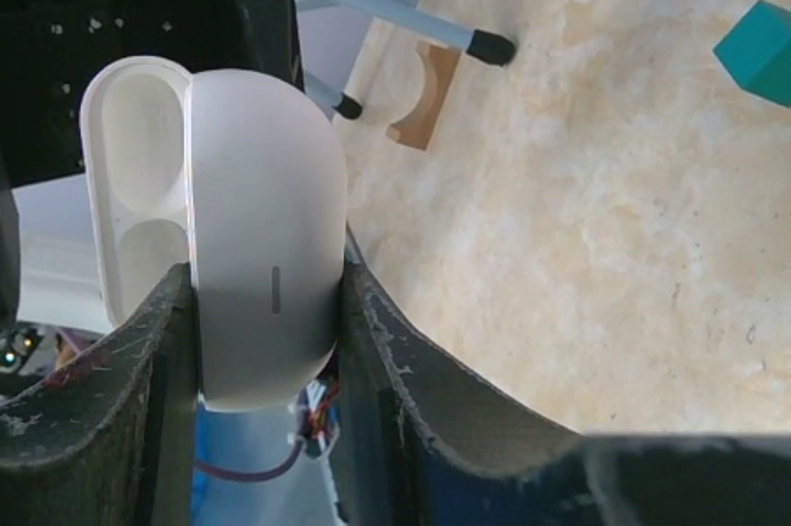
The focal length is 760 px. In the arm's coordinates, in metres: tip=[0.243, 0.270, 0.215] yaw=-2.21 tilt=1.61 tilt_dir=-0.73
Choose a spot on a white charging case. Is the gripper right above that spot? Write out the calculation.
White charging case: at (214, 162)
Where the gripper would land: (274, 279)
Gap right in the picture ≈ 0.032 m, ignoring height (the point only appears left of the landing spot because of the viewpoint)
Gap up in the picture ≈ -0.008 m, ignoring height (the point only appears above the landing spot because of the viewpoint)
Picture right, in the arm's axes = (cos(yaw), sin(yaw)) = (cos(-2.21), sin(-2.21)) = (-0.597, -0.803)
Picture up, in the arm's axes = (-sin(yaw), cos(yaw)) = (0.803, -0.597)
Move = gap right · picture right + gap up · picture up = 0.032 · (-0.597, -0.803) + (-0.008) · (0.803, -0.597) = (-0.026, -0.021) m
Goal = tip + move = (0.243, 0.270) + (-0.026, -0.021) = (0.217, 0.249) m
Distance to move = √((-0.026)² + (-0.021)²) = 0.033 m
Lined up (within 0.02 m)? 0.033 ≥ 0.02, so no
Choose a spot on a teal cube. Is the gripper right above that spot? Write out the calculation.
Teal cube: at (777, 55)
Where the gripper would land: (274, 279)
Gap right in the picture ≈ 0.038 m
Gap up in the picture ≈ 0.124 m
Picture right, in the arm's axes = (cos(yaw), sin(yaw)) = (cos(-2.21), sin(-2.21)) = (-0.597, -0.803)
Picture up, in the arm's axes = (-sin(yaw), cos(yaw)) = (0.803, -0.597)
Move = gap right · picture right + gap up · picture up = 0.038 · (-0.597, -0.803) + 0.124 · (0.803, -0.597) = (0.077, -0.105) m
Goal = tip + move = (0.243, 0.270) + (0.077, -0.105) = (0.320, 0.165) m
Distance to move = √(0.077² + (-0.105)²) = 0.130 m
Lined up (within 0.02 m)? 0.130 ≥ 0.02, so no
